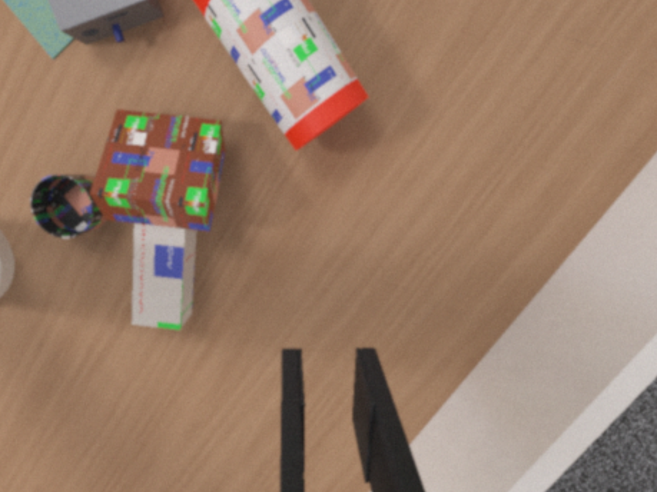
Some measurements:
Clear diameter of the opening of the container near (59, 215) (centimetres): 4.9 centimetres
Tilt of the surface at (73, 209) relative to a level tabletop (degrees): 0°
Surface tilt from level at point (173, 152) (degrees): 37°
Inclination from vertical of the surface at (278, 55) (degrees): 78°
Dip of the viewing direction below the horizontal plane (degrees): 80°
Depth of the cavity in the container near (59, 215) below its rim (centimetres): 2.9 centimetres
